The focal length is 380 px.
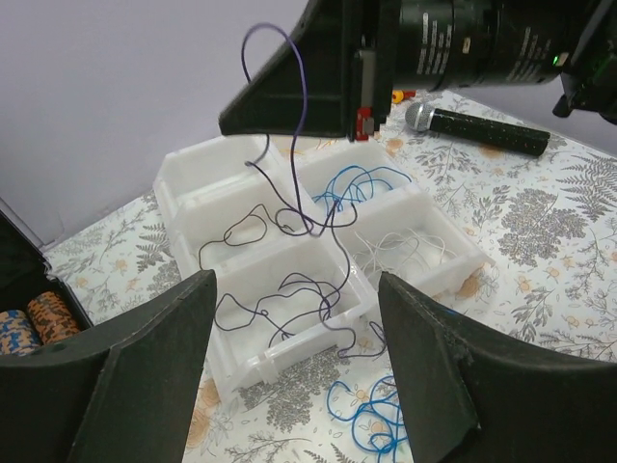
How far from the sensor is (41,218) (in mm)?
561

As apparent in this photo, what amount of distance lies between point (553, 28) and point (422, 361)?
20.7 cm

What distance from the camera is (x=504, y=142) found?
624 mm

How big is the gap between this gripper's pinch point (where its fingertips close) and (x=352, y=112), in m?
0.113

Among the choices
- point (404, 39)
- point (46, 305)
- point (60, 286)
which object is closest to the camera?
point (404, 39)

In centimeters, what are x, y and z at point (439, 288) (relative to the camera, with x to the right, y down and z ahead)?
(16.9, 6.6, 46.1)

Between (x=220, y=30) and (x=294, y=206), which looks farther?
(x=220, y=30)

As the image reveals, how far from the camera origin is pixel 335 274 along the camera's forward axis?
1.441ft

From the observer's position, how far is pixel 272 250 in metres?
0.445

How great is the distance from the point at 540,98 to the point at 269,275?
0.602 m

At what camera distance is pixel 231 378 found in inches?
14.98

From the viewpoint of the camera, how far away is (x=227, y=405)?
1.361 feet

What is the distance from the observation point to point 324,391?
41.7cm

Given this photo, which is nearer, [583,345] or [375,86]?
[375,86]

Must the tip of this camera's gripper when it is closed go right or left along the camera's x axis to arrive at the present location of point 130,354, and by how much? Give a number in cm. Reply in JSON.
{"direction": "left", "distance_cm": 3.3}

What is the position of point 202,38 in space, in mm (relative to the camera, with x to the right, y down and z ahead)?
(-154, -309, 590)

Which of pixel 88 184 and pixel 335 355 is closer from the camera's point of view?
pixel 335 355

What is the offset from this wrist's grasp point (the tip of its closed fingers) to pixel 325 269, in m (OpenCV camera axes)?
(0.031, 0.024, 0.315)

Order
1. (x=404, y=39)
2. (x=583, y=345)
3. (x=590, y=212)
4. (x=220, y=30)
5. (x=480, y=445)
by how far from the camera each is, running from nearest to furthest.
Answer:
(x=480, y=445) → (x=404, y=39) → (x=583, y=345) → (x=590, y=212) → (x=220, y=30)

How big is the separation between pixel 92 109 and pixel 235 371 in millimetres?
421

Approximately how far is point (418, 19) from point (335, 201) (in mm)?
369

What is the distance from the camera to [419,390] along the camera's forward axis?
100 millimetres

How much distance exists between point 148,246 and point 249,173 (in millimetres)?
201

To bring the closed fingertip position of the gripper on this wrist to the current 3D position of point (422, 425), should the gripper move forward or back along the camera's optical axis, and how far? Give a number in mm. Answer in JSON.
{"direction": "back", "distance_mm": 52}

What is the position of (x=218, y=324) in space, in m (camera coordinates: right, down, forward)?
(-0.101, 0.109, 0.460)

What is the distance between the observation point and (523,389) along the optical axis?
0.178ft

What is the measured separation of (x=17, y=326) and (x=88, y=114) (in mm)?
295
